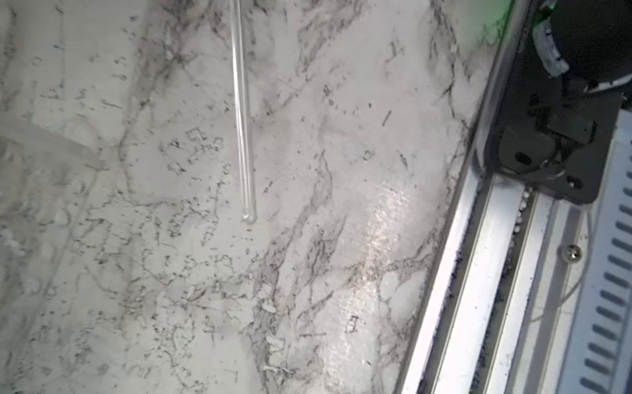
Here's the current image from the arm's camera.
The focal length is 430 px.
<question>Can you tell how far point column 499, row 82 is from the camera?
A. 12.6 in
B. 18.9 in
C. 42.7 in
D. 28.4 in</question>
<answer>A. 12.6 in</answer>
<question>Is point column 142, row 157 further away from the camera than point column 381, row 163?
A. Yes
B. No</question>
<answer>B. No</answer>
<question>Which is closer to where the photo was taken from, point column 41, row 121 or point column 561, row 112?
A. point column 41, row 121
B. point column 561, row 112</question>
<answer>A. point column 41, row 121</answer>
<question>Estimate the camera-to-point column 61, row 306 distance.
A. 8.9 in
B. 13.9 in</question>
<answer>A. 8.9 in</answer>
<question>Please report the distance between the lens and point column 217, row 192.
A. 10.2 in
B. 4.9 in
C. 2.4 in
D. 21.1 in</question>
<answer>A. 10.2 in</answer>
